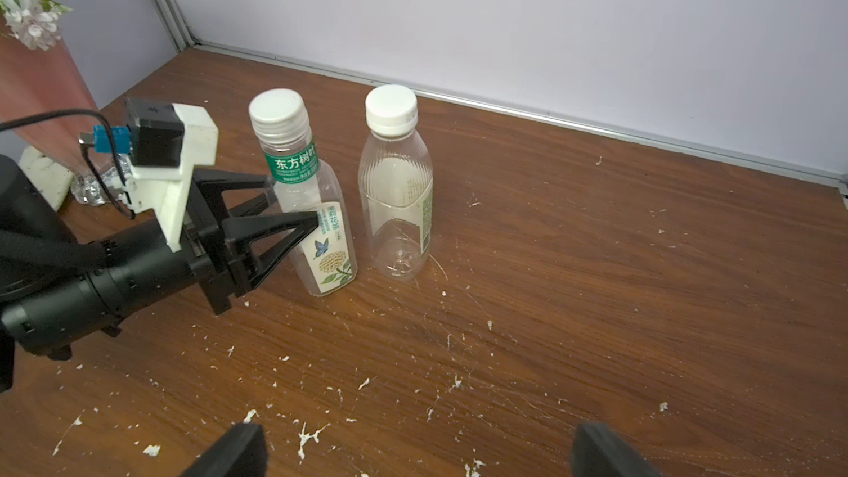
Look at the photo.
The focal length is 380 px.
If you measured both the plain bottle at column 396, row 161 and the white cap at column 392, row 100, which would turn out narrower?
The white cap.
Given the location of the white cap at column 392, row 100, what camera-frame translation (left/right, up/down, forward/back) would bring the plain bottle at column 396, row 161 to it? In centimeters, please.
Left by 0.3 centimetres, up by 4.3 centimetres and back by 1.5 centimetres.
